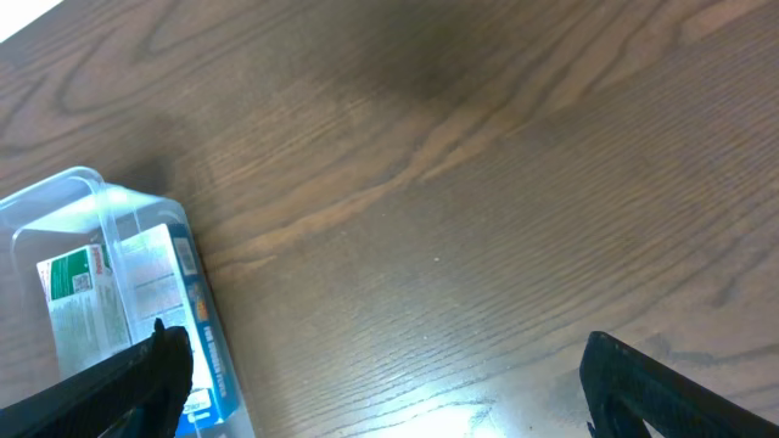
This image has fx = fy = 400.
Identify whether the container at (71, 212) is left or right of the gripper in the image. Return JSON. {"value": "left"}
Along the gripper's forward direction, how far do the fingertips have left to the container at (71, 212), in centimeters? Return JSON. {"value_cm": 22.5}
